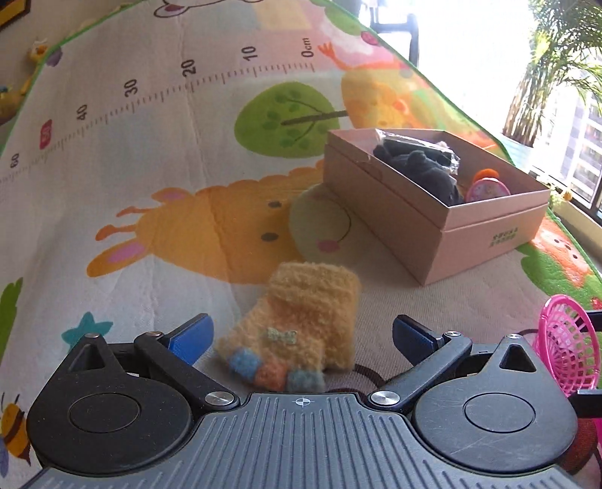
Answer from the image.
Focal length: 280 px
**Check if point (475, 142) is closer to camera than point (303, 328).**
No

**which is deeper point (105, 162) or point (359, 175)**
Looks like point (105, 162).

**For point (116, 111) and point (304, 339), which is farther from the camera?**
I'd go with point (116, 111).

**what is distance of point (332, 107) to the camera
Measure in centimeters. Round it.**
Somewhere near 42 cm.

